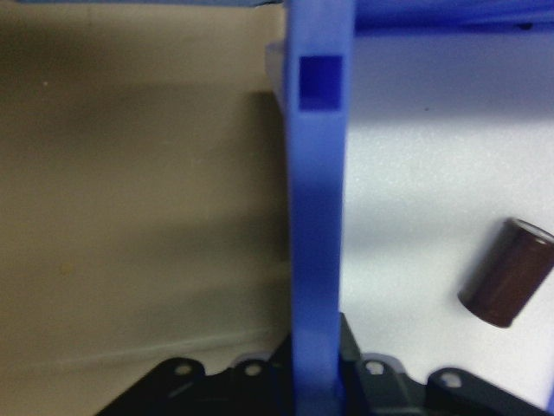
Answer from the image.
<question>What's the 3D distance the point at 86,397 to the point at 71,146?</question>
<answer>7.1 in</answer>
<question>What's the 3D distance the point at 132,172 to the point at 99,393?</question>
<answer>6.4 in</answer>
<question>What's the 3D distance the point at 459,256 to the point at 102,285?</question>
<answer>10.9 in</answer>
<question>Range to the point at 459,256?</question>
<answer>13.2 in</answer>
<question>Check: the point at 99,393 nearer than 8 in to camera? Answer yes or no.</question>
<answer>no</answer>
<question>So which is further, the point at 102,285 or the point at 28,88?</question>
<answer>the point at 102,285</answer>
